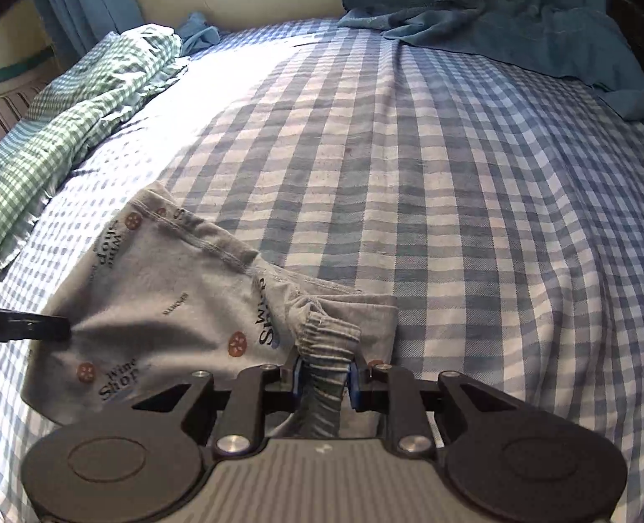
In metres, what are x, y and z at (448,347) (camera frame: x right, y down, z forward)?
(0.093, 0.062, 0.209)

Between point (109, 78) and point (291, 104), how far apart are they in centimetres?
49.7

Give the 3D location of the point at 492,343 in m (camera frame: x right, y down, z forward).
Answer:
(0.130, 0.061, 0.205)

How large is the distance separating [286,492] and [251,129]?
1.488 feet

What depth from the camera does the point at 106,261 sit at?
192 mm

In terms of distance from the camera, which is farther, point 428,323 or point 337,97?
point 337,97

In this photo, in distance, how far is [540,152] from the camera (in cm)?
30.6

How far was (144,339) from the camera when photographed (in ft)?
0.59

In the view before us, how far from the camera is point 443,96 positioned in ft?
1.37

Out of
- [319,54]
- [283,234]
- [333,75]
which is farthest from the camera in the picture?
[319,54]

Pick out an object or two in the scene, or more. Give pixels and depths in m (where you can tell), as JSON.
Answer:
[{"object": "gathered elastic waistband", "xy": [327, 338], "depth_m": 0.130}, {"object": "pants", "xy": [162, 306]}, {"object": "blue blanket", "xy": [508, 27]}, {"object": "green checked cover", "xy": [71, 128]}]

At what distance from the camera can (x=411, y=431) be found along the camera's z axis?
59 mm

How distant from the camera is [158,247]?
20.6 centimetres

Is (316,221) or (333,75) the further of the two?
(333,75)

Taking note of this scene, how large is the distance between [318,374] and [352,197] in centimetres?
21.7

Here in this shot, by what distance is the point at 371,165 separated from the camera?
33.4cm

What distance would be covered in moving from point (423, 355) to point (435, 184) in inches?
7.22

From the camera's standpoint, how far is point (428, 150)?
13.36 inches
